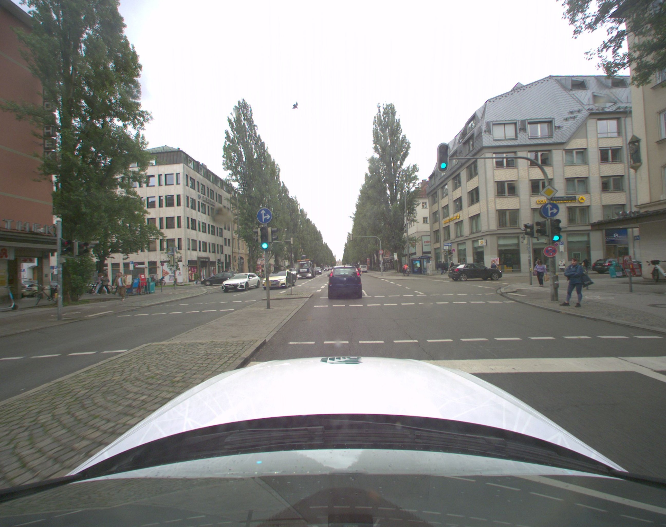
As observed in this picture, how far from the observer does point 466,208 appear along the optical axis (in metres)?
33.9

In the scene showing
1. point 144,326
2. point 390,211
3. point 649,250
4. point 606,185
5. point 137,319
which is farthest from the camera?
point 390,211

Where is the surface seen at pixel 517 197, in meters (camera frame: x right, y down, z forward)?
(20.90, -7.40, 28.98)

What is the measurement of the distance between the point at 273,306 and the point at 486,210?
95.1ft

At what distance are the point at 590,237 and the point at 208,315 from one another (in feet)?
131

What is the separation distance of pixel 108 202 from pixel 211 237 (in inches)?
1280

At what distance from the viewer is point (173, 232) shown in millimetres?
37906

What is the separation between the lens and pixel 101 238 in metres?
24.3

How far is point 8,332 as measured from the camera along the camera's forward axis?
7.88 m

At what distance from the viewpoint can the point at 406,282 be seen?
2364 centimetres

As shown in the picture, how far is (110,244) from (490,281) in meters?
32.4

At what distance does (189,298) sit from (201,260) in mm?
28447

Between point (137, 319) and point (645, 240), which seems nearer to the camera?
point (137, 319)

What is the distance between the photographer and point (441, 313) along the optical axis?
7.97m

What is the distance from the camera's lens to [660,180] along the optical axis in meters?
13.4

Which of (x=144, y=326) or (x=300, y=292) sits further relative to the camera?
(x=300, y=292)

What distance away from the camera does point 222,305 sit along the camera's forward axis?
1211 cm

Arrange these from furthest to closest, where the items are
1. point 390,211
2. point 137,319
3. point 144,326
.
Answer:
point 390,211, point 137,319, point 144,326

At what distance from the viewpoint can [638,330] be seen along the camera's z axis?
5.55 meters

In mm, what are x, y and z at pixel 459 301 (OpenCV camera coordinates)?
(5102, 1628, 10471)

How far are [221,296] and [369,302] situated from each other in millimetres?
10944

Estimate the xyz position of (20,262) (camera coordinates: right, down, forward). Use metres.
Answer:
(-22.36, 0.06, 17.57)

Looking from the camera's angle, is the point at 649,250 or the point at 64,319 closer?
the point at 64,319
